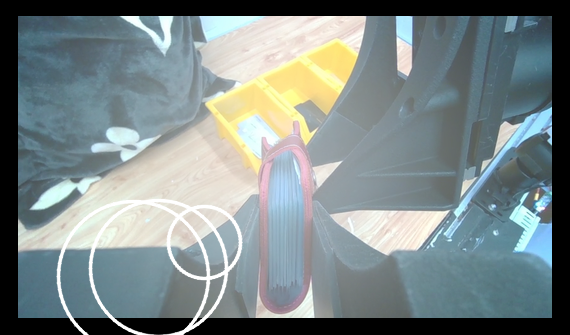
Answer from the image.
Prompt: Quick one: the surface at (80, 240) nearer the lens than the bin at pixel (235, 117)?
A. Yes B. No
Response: A

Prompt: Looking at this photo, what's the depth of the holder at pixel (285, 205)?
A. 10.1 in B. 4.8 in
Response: B

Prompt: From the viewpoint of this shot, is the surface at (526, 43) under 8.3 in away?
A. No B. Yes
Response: B

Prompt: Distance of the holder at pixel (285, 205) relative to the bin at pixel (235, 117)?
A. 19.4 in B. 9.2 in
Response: A

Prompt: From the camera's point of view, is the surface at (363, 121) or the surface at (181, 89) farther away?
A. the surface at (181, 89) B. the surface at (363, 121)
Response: A

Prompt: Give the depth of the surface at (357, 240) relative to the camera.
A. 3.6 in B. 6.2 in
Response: A

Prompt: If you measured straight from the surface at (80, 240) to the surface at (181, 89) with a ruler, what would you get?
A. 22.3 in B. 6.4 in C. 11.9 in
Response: C

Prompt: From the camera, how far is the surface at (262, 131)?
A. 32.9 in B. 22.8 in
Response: B

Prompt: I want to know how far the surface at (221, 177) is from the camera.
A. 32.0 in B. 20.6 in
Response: B

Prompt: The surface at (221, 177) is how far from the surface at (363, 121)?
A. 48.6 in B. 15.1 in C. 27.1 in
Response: B

